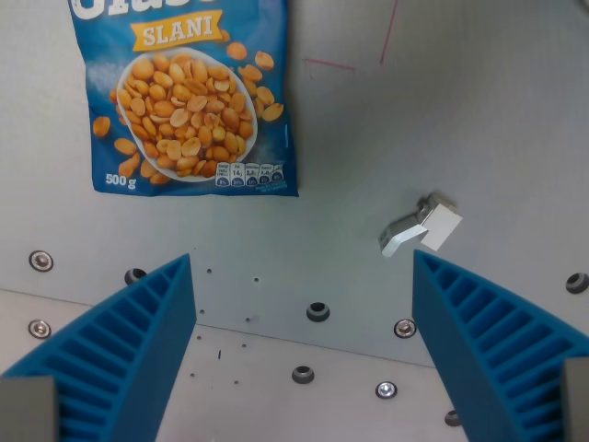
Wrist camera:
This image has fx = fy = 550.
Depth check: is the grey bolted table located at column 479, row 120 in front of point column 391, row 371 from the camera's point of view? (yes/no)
yes
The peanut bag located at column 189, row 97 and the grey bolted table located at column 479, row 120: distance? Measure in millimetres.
193mm
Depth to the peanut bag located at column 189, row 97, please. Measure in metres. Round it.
0.35m
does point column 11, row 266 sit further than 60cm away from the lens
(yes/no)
no
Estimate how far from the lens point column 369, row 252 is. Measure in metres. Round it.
0.42m
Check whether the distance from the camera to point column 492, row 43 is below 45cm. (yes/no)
yes
